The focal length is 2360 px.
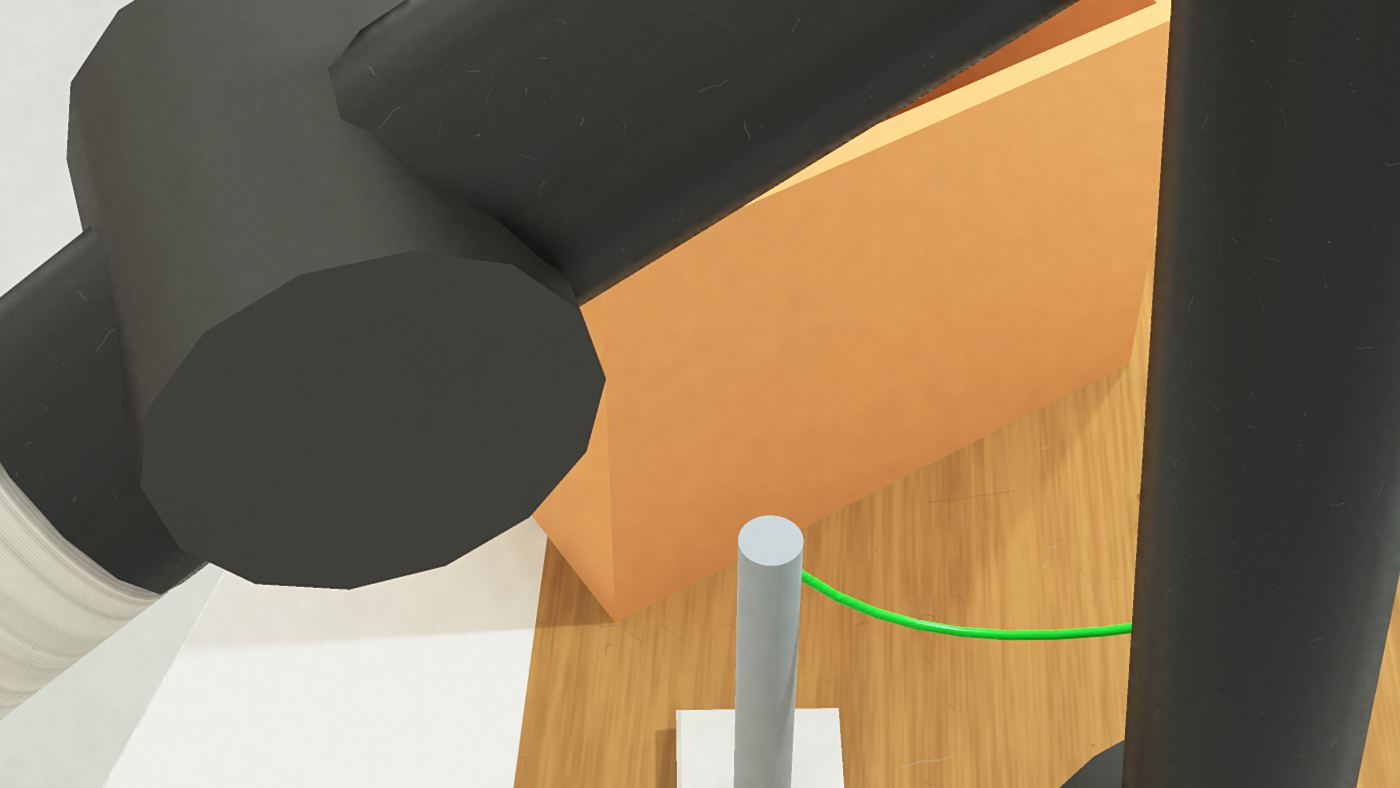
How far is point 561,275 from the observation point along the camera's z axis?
469 millimetres

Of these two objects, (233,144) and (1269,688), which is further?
(1269,688)

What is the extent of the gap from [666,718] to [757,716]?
0.122 meters

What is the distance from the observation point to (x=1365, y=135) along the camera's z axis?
496mm

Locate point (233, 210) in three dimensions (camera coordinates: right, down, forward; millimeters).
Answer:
(-89, -35, 451)

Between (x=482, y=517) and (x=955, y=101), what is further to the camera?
(x=955, y=101)

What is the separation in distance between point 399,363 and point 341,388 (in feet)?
0.040

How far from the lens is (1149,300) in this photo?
47.40 inches

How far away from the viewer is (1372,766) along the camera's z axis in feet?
3.309

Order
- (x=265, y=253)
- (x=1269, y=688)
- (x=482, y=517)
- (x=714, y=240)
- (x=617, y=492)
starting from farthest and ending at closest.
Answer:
(x=617, y=492)
(x=714, y=240)
(x=1269, y=688)
(x=482, y=517)
(x=265, y=253)

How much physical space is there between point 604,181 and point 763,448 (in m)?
0.589

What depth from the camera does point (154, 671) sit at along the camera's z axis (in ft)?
6.096

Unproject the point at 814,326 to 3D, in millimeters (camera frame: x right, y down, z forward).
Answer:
(49, -29, 1003)

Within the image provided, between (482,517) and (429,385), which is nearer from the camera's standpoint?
(429,385)

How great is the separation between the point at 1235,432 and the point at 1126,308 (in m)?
0.568

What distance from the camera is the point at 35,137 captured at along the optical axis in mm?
2301

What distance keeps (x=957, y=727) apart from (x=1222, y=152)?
54.3 centimetres

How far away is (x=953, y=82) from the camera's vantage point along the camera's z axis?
118.6 cm

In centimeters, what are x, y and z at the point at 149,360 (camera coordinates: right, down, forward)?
(-10.5, -0.6, 44.9)

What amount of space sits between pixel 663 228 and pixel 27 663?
0.164m

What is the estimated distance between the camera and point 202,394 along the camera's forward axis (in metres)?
0.447

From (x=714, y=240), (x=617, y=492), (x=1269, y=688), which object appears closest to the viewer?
(x=1269, y=688)

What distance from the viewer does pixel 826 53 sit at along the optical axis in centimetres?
44.5
